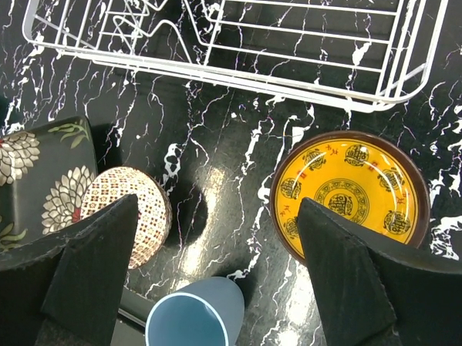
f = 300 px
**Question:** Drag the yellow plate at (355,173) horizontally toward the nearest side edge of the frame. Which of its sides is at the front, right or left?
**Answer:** Right

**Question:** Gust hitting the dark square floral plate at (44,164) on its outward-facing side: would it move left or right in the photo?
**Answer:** Right

